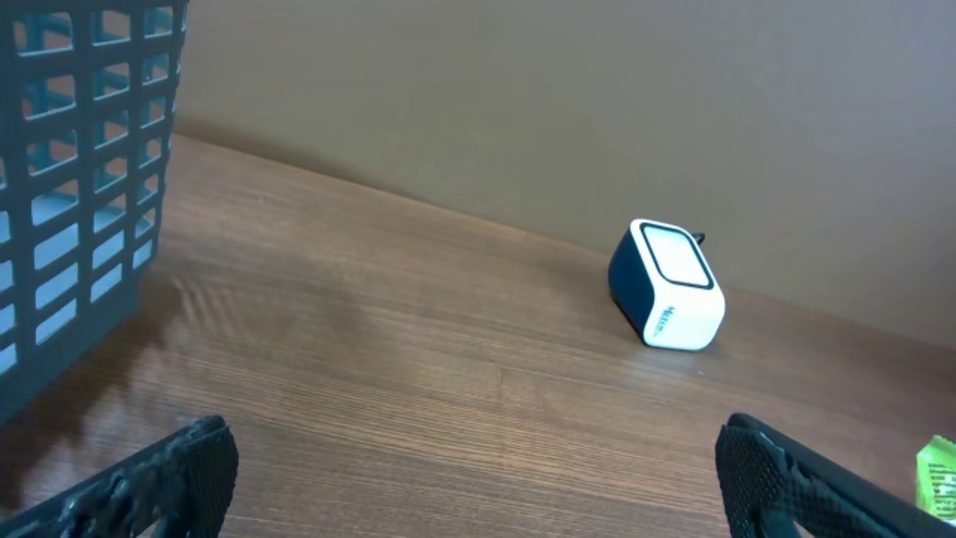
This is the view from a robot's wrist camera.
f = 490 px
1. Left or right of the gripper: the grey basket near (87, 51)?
Left
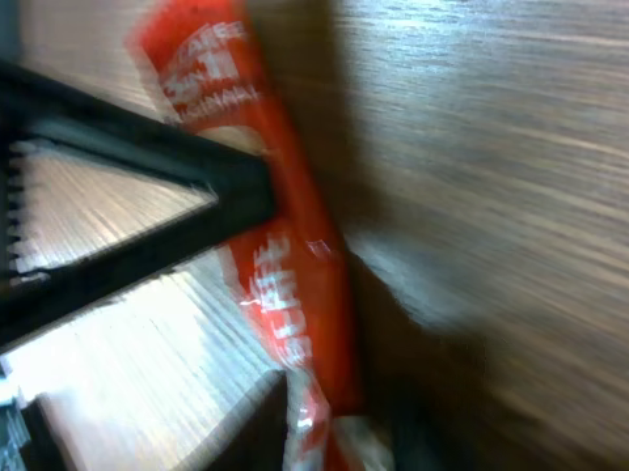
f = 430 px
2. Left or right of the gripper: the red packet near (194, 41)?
Left
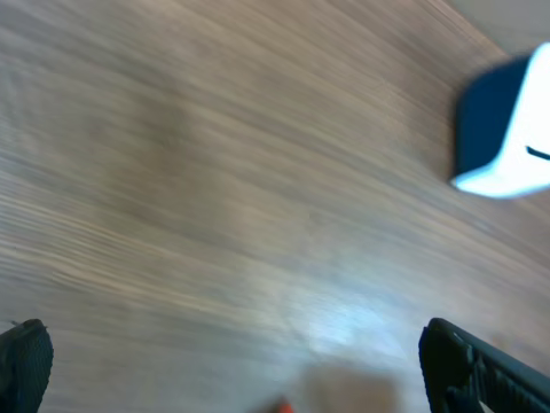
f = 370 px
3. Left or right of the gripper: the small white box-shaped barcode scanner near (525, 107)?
Right
